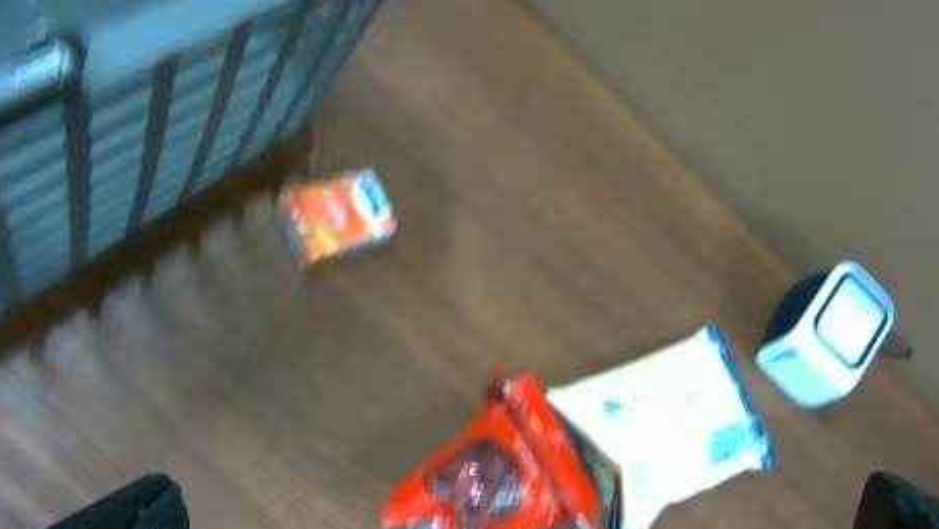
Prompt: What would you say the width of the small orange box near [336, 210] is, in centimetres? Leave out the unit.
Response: 7.7

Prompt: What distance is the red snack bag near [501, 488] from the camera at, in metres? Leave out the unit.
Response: 0.451

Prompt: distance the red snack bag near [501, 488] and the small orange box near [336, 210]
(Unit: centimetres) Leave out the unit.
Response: 22.9

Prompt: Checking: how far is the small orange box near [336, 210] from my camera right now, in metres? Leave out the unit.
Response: 0.487

